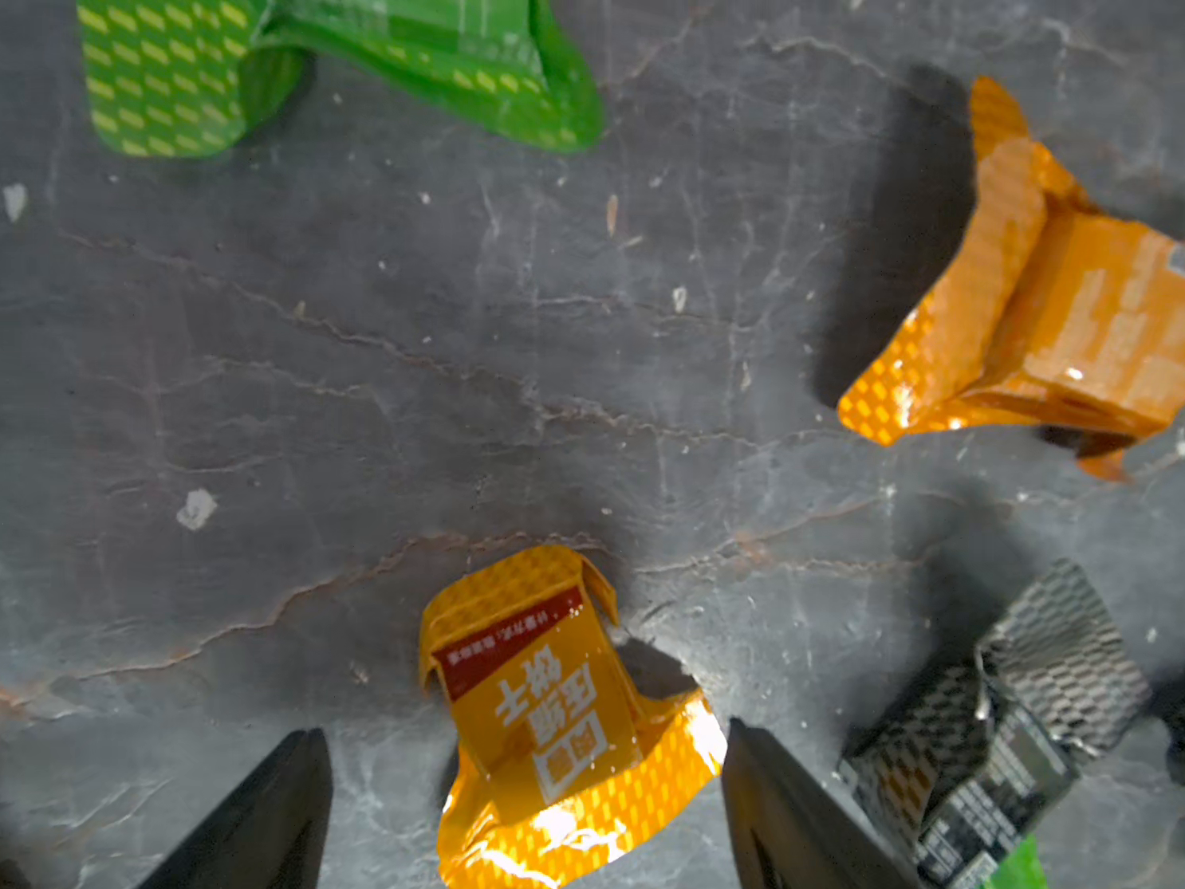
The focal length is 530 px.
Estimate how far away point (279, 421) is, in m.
0.106
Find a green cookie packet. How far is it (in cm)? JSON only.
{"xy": [193, 71], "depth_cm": 8.5}
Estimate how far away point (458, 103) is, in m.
0.092
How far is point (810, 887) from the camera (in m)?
0.068
